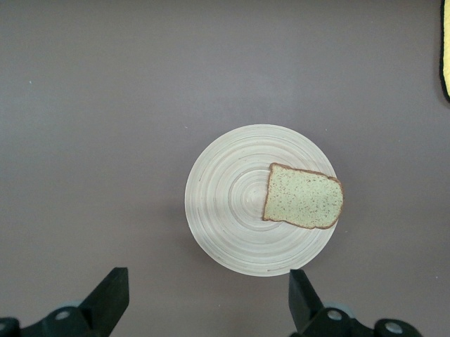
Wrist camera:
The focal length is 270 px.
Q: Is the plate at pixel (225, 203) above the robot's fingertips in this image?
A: Yes.
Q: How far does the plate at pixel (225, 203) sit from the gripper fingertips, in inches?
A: The gap is 15.3 inches.
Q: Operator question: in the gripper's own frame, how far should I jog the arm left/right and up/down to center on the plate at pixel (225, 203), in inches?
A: It's 0.2 inches right and 1.5 inches down in the gripper's frame.
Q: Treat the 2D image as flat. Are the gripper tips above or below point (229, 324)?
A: In the 2D image, the gripper tips are above point (229, 324).
